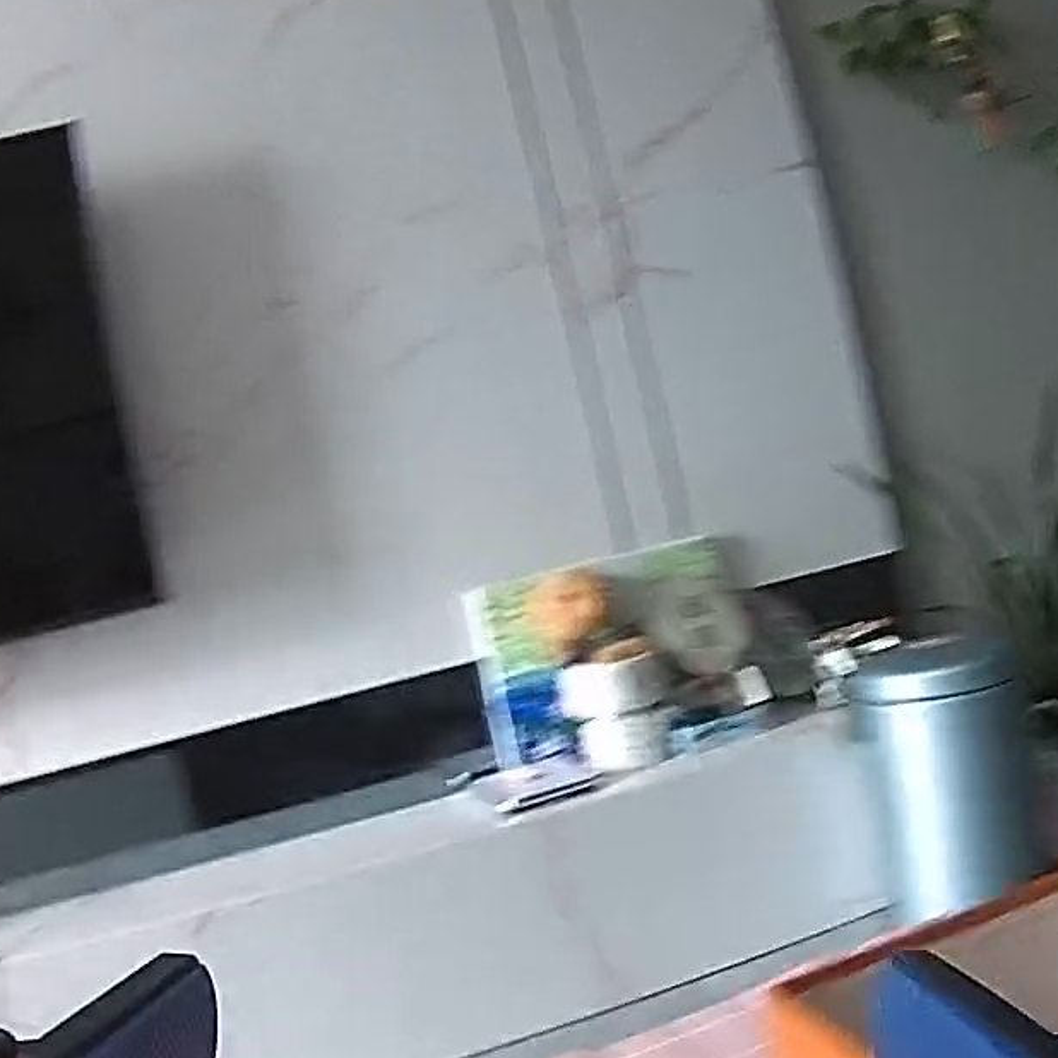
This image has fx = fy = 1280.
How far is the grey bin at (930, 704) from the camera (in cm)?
181.4
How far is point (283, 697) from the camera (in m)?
1.89
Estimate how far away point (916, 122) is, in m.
2.18
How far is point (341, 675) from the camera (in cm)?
191.7
